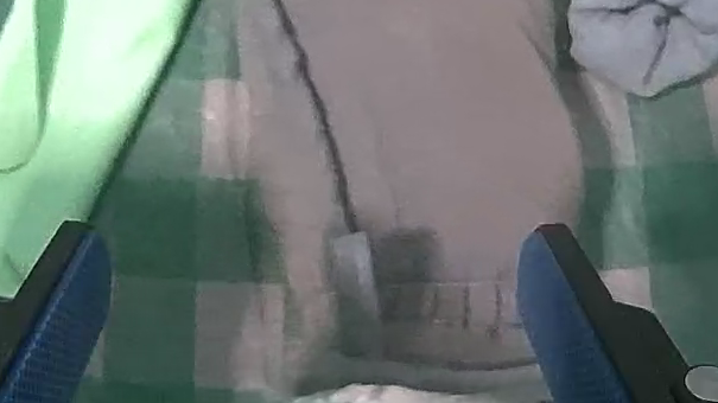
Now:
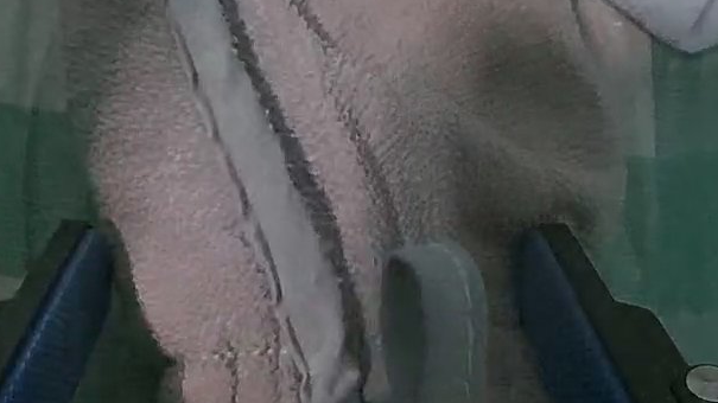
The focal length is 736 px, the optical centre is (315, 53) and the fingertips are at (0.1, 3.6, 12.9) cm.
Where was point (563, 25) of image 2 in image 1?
[549, 97]
